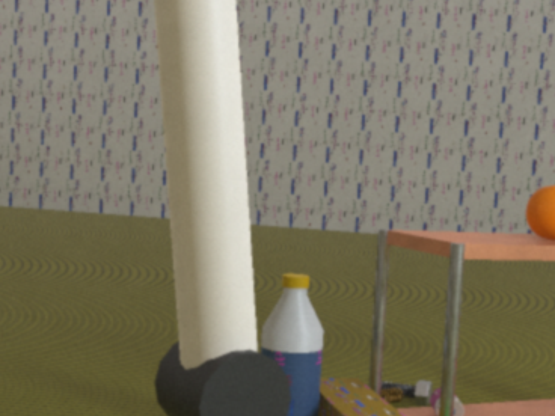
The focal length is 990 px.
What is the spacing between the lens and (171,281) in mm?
2583

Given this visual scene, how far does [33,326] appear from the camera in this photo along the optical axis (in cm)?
184.5

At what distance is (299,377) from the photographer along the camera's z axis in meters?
1.088

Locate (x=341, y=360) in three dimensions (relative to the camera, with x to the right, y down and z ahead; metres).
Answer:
(0.107, 0.256, 1.649)

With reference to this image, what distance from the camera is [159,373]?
2.568ft

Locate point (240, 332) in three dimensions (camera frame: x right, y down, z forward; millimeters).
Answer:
(-27, 93, 741)

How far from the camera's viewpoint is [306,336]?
1.088 m

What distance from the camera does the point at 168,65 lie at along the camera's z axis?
72.2 centimetres

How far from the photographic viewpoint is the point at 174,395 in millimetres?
753

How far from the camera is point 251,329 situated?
0.751 meters

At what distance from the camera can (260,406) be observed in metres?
0.739
